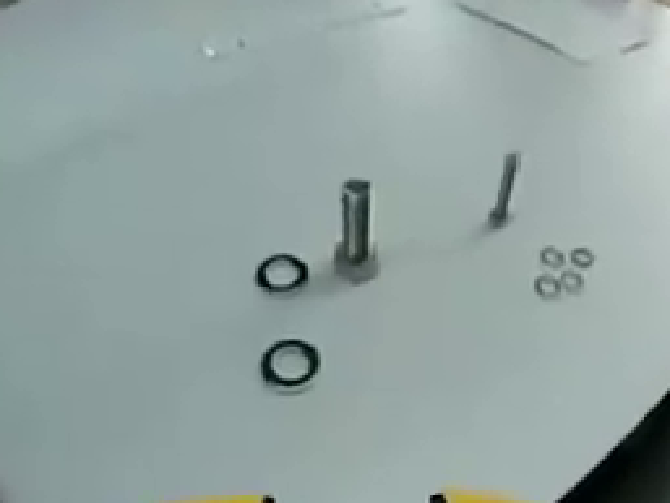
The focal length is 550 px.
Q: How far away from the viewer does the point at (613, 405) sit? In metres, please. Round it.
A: 0.29 metres
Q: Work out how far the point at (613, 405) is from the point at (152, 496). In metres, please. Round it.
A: 0.27 metres
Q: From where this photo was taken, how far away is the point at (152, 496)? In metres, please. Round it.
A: 0.26 metres
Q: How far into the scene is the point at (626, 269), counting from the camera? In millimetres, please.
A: 372 millimetres
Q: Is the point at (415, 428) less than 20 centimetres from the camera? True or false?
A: false
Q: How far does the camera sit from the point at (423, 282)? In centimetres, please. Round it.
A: 37 centimetres
